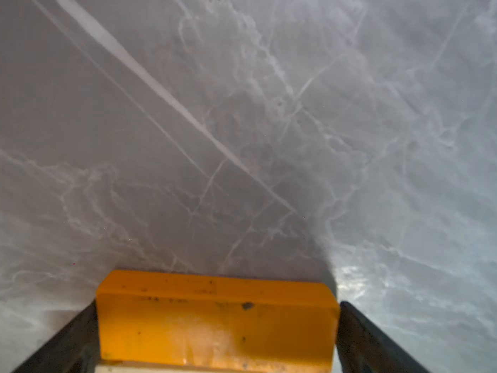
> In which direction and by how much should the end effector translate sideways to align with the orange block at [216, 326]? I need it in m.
Left: 0.002 m.
